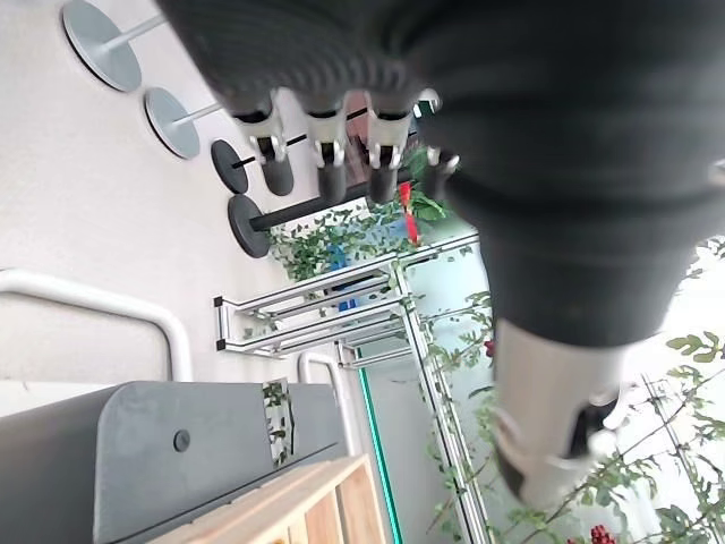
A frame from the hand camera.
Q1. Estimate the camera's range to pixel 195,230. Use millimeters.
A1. 1140 mm.

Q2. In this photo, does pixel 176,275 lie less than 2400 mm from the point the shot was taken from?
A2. Yes.

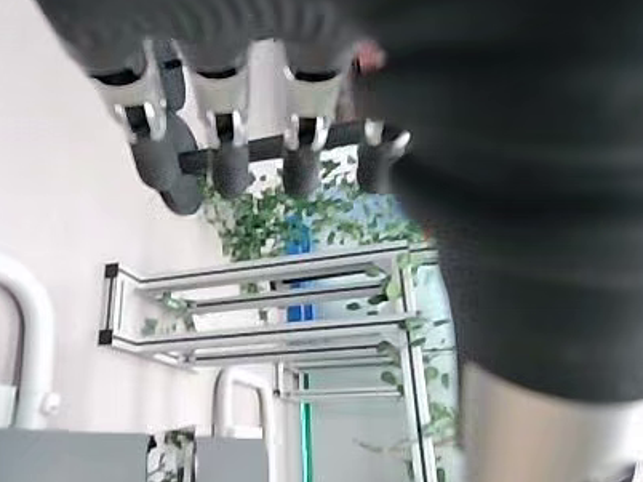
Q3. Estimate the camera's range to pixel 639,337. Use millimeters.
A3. 66 mm.

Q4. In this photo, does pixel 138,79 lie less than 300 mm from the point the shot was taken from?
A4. Yes.

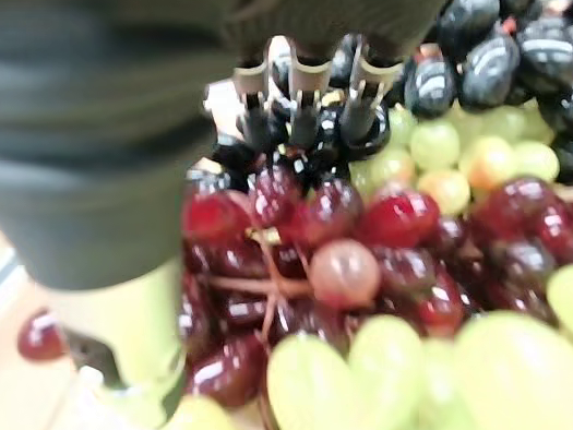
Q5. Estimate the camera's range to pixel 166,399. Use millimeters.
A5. 82 mm.

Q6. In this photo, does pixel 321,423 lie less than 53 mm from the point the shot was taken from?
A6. No.

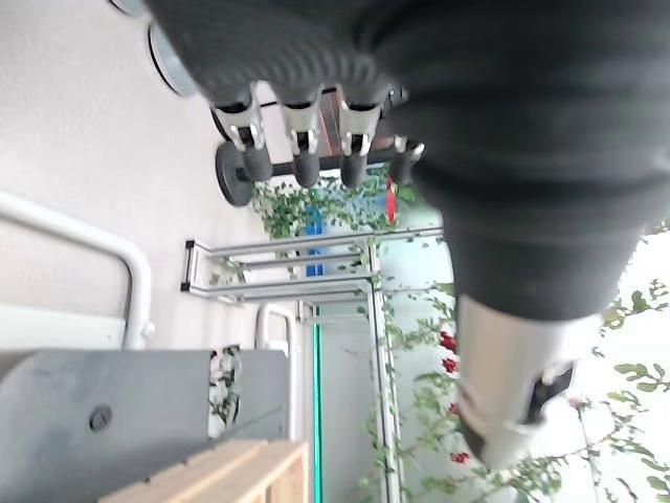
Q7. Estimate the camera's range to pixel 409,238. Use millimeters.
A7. 1108 mm.

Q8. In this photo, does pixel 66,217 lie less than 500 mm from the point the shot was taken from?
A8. No.

